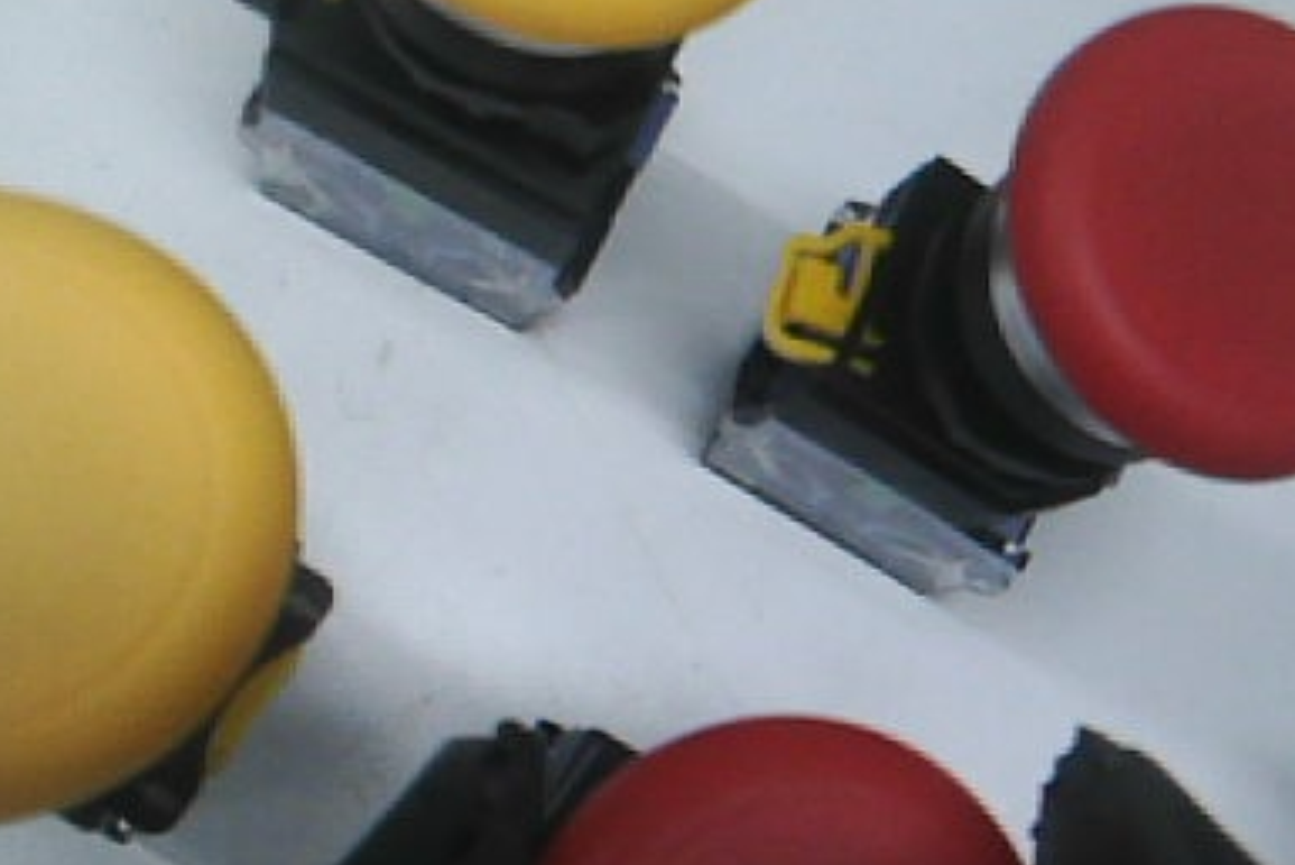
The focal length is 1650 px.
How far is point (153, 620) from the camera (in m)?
0.10
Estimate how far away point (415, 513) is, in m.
0.18
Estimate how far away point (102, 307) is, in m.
0.10
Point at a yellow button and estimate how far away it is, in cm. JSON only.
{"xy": [8, 462], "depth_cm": 9.6}
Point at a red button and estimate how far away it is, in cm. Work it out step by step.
Location: (1219, 210)
Edge pixels: (1224, 8), (1224, 476)
Size in pixels = 476 - 8 = 468 px
Actual size ≈ 3.7 cm
Distance = focal length * actual size / size in pixels = 1650 * 3.7 / 468 = 13.0 cm
